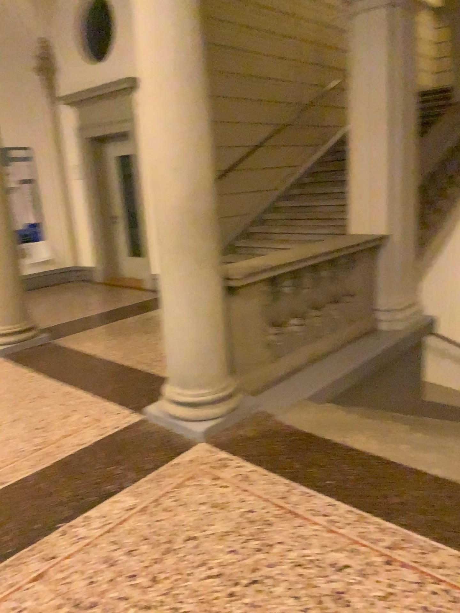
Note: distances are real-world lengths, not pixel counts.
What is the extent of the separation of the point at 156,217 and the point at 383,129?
2.59 meters

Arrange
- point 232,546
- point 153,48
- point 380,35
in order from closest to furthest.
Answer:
1. point 232,546
2. point 153,48
3. point 380,35

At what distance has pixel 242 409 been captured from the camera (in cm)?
328

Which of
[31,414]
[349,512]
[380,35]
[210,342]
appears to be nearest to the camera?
[349,512]

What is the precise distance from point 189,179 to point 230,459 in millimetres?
1540

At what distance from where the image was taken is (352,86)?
448cm

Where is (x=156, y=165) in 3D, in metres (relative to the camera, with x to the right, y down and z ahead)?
(-0.40, -0.73, 2.74)

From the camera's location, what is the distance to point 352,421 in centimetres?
301

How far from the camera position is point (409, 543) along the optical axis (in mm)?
2023

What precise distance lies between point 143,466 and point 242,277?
1.37m

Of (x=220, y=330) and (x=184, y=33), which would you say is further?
(x=220, y=330)

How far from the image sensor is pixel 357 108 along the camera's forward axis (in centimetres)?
448

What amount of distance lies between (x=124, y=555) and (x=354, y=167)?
372 cm

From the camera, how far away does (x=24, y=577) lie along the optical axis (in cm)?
200

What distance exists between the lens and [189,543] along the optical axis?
2.11 metres

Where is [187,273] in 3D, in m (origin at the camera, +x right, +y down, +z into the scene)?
(-0.24, -0.15, 2.91)

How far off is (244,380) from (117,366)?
1.27 m

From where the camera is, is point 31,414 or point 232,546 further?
point 31,414

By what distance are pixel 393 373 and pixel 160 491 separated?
312cm

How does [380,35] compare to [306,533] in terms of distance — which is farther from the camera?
[380,35]

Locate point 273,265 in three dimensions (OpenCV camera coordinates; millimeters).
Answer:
(318, -245, 3656)

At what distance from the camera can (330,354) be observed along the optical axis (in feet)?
13.9

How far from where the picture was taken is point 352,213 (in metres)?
4.69
